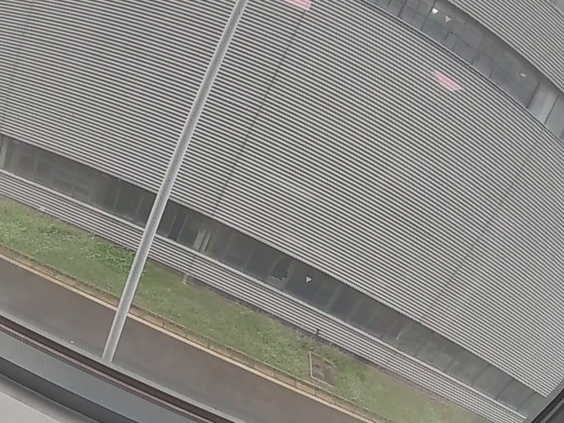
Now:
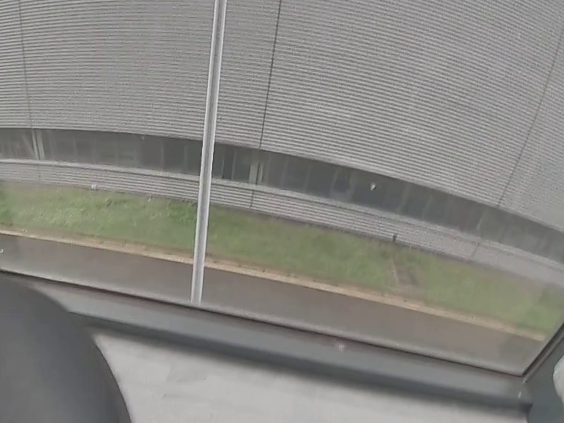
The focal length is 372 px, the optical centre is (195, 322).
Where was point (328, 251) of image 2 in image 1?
[261, 334]
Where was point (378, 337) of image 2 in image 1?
out of view
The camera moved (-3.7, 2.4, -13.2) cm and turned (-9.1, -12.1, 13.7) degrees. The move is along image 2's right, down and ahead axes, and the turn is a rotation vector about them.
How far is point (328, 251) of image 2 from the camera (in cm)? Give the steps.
Same point in image 1: (261, 334)
Lens distortion: too large to triangulate
Depth ≈ 66.9 cm
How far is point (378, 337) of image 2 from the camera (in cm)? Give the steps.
Same point in image 1: out of view, so can't triangulate
Depth ≈ 77.1 cm
